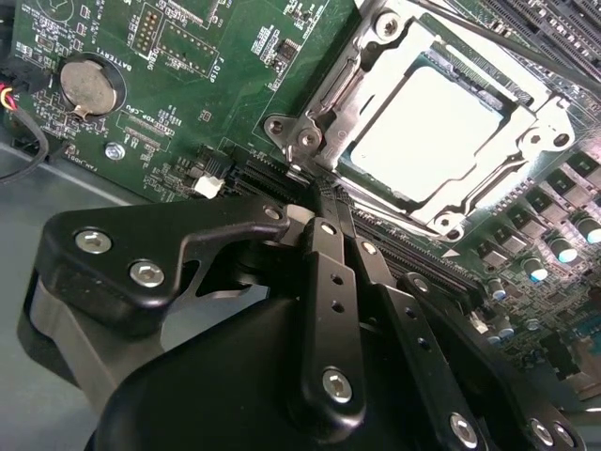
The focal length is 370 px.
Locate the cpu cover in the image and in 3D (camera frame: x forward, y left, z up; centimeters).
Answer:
(512, 123), at (13.2, -7.7, 3.6)

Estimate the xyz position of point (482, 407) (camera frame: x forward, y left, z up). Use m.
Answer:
(0.089, -0.044, -0.044)

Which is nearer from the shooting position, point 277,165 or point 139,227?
point 139,227

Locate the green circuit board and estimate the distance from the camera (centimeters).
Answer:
(179, 104), 14.3 centimeters

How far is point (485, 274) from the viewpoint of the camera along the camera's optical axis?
0.19m

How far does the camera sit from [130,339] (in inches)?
2.68

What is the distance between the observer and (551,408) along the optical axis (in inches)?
3.37

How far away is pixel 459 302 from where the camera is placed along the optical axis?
0.623 feet

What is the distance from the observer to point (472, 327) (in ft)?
0.35

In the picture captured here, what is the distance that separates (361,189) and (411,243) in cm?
4.2

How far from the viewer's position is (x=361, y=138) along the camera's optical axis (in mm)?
139

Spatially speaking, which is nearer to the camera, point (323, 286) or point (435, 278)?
point (323, 286)

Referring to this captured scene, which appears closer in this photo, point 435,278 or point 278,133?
point 278,133

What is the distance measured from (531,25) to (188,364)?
13.9 cm

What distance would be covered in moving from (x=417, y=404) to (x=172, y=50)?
0.432 feet

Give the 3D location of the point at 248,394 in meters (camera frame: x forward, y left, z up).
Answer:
(0.062, 0.008, -0.028)

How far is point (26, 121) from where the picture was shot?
0.13 m

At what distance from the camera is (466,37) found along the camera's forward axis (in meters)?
0.12
